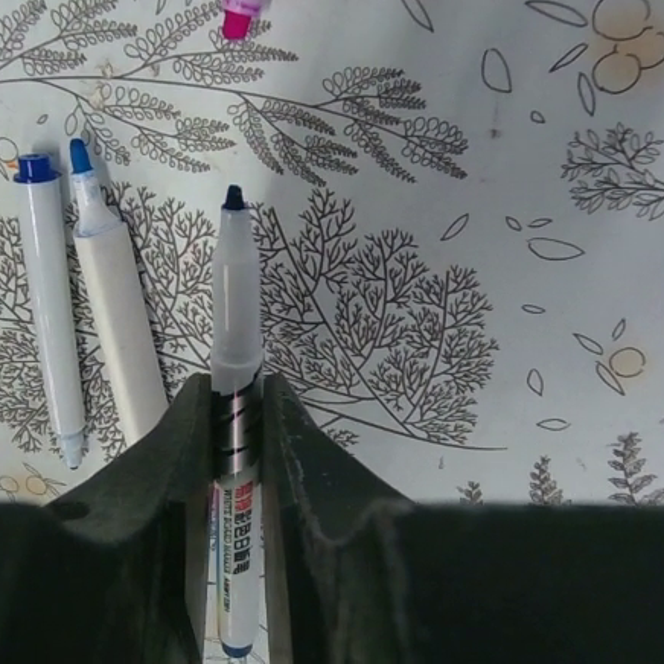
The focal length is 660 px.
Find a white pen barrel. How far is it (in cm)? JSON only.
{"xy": [107, 256], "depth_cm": 14.8}
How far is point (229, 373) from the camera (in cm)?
12.6
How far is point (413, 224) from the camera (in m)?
0.14
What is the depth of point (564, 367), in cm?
14.8
